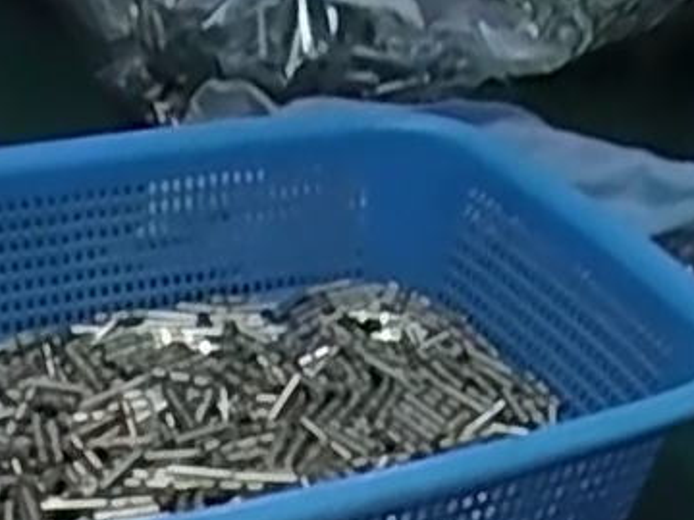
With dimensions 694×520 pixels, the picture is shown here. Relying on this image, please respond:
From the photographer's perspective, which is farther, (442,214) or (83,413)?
(442,214)

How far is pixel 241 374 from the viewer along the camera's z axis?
45.8 cm

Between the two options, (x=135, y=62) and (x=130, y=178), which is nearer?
(x=130, y=178)

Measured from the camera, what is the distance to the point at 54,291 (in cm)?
47.9

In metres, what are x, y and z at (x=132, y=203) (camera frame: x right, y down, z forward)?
(-0.079, -0.021, 0.479)

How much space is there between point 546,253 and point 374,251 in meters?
0.067

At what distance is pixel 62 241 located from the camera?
47.2cm

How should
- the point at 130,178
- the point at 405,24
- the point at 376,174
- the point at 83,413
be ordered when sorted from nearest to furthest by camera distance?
1. the point at 83,413
2. the point at 130,178
3. the point at 376,174
4. the point at 405,24

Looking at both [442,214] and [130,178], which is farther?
[442,214]

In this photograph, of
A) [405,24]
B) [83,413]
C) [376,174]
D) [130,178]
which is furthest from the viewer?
[405,24]

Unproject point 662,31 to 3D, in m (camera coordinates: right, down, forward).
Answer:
(0.171, -0.124, 0.755)

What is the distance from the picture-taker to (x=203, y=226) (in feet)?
1.639

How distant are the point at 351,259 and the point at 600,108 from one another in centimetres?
26.0

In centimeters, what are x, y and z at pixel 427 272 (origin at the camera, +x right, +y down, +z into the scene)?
(3.2, 0.5, 53.1)

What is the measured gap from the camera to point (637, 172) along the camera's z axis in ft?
1.885

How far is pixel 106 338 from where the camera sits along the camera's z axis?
474 millimetres

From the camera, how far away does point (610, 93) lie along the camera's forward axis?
2.429 ft

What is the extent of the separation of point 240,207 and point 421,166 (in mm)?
75

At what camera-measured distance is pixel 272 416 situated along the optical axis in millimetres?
439

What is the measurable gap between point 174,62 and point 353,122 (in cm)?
15.0

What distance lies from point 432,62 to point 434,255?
0.416ft

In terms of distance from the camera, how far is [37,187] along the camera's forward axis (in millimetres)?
456

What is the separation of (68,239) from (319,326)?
10.1cm
